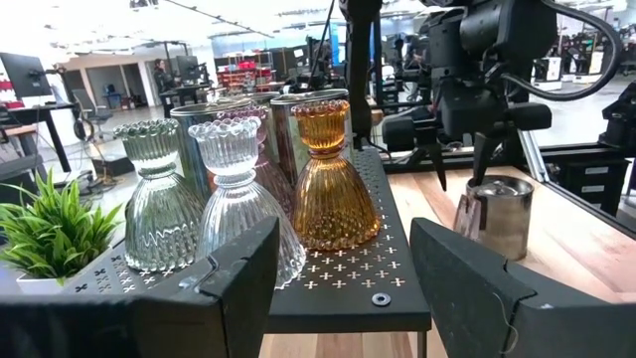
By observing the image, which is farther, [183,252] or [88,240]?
[88,240]

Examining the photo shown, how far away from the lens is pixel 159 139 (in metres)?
0.20

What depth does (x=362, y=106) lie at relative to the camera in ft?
2.20

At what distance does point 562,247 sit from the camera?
0.42m

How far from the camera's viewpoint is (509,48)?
0.982 feet

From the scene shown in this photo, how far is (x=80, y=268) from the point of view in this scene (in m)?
0.34

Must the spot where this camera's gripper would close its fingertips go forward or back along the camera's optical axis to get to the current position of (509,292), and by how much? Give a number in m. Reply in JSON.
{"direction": "back", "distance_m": 0.048}

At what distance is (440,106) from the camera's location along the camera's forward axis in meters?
0.37

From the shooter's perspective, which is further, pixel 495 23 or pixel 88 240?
pixel 88 240

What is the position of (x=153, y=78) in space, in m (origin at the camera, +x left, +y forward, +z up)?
(1.897, 3.621, 1.193)

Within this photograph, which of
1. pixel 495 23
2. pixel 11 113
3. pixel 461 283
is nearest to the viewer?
pixel 461 283

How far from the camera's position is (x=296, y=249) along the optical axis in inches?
7.89

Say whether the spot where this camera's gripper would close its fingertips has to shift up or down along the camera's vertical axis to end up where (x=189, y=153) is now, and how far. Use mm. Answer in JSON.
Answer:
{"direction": "up", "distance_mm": 41}

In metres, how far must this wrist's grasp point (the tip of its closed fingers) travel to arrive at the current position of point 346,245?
0.10

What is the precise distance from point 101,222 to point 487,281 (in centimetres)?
42.0

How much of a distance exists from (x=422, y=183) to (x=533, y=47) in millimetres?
383

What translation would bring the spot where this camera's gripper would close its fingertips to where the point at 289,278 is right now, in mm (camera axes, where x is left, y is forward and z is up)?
(28, 76, -36)

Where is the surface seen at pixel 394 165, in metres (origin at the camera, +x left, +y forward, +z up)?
(-0.166, 0.731, 0.040)

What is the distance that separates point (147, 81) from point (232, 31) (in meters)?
1.11

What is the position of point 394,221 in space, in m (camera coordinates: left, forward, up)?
(-0.055, 0.241, -0.028)

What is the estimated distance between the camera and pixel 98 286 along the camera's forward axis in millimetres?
200

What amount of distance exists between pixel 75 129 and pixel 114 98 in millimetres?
526

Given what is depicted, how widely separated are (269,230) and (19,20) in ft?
14.65

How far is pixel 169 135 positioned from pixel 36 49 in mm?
4326

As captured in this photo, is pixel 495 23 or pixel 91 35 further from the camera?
pixel 91 35

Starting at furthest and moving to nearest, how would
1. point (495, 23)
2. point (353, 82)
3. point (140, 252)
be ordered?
1. point (353, 82)
2. point (495, 23)
3. point (140, 252)

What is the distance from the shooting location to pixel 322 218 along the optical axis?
0.691 ft
